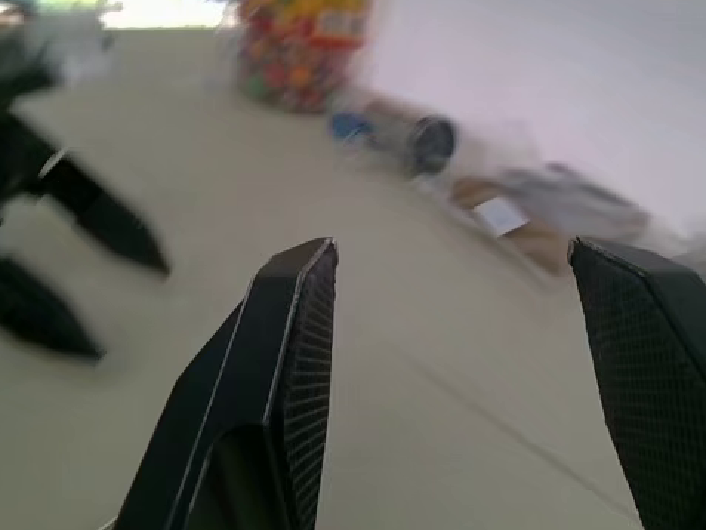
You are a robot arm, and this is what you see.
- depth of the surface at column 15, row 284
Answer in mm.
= 244
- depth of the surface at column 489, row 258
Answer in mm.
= 499
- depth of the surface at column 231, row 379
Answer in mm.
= 65
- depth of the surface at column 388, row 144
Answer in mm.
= 601
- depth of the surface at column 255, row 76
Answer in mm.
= 636
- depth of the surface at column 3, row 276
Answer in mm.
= 241
